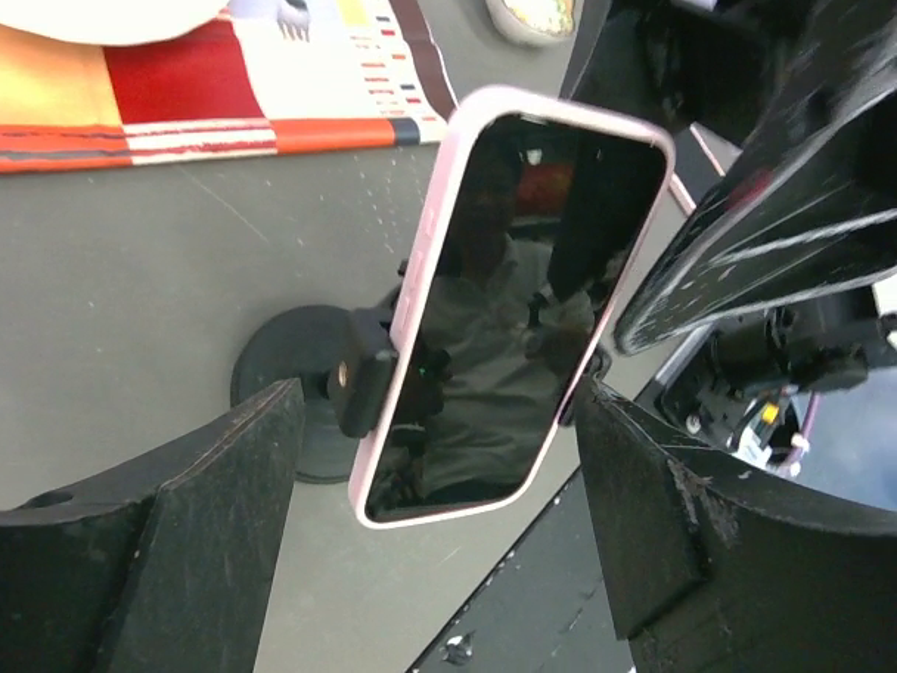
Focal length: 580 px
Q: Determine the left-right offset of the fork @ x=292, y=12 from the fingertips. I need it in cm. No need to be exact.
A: 12 to the left
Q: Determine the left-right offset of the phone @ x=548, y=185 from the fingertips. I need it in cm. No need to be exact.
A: 3 to the right
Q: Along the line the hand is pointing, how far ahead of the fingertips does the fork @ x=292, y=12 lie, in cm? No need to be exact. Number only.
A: 40
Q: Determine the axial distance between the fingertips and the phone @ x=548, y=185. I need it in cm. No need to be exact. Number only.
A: 4
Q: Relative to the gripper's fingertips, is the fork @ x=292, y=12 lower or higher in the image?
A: higher
